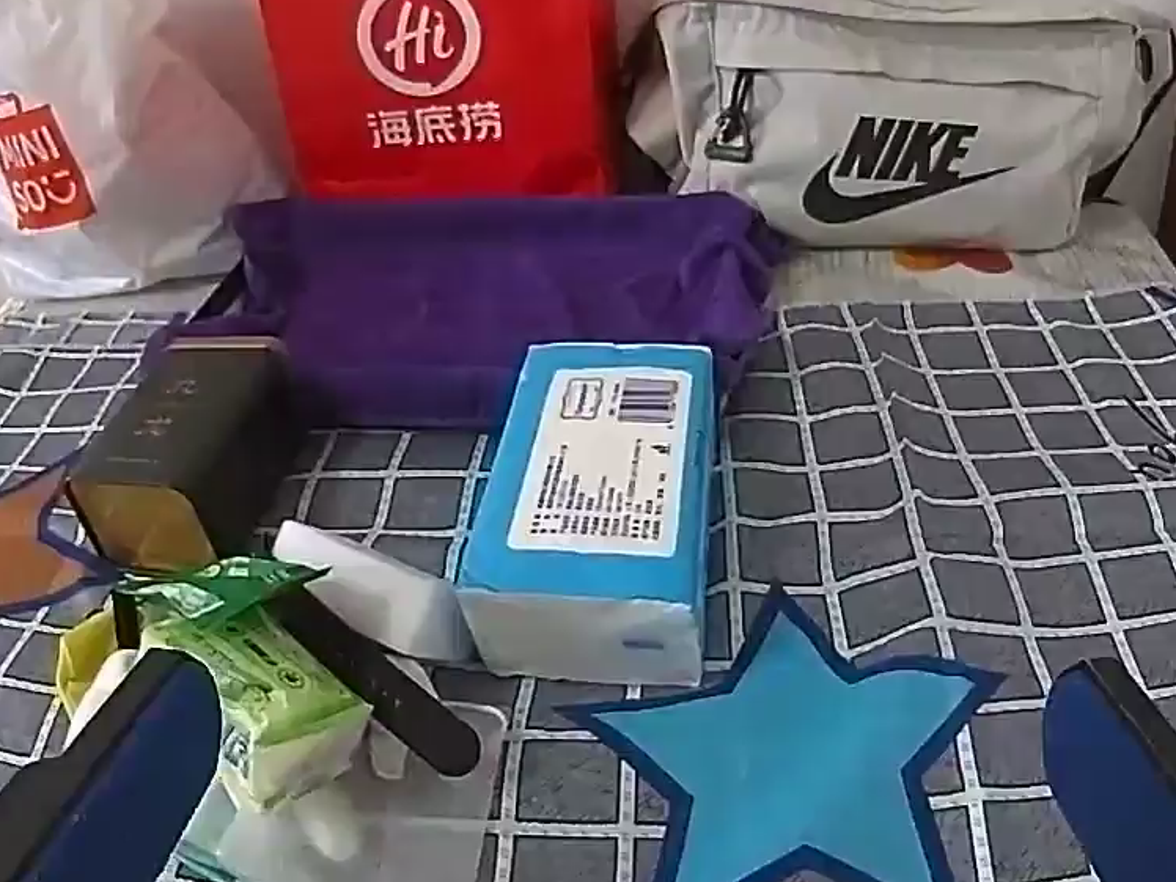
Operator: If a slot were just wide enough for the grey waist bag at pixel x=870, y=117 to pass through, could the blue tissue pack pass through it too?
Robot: Yes
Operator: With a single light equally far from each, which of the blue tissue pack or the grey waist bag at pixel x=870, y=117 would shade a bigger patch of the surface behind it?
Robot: The grey waist bag
